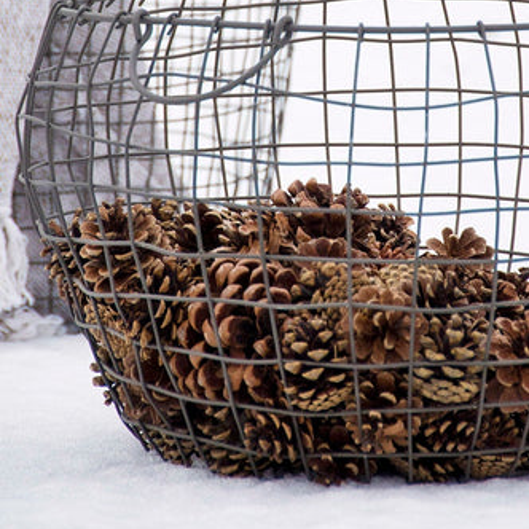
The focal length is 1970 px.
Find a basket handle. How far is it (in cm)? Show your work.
Pixel: (142, 37)
Opposite edges: (129, 72), (289, 42)
Size in the image = sqrt((289 - 129)**2 + (72 - 42)**2) = 163 px
True size ~ 7.9 cm
Depth = focal length * true size / size in the image = 1970 * 7.9 / 163 = 95.5 cm
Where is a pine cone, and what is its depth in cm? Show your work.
Pixel: (231, 332)
Opposite edges: (209, 399), (252, 258)
Size in the image = sqrt((252 - 209)**2 + (399 - 258)**2) = 147 px
True size ~ 7.4 cm
Depth = focal length * true size / size in the image = 1970 * 7.4 / 147 = 99.2 cm
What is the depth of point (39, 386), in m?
1.228
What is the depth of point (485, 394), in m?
0.974
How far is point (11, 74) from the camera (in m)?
1.341
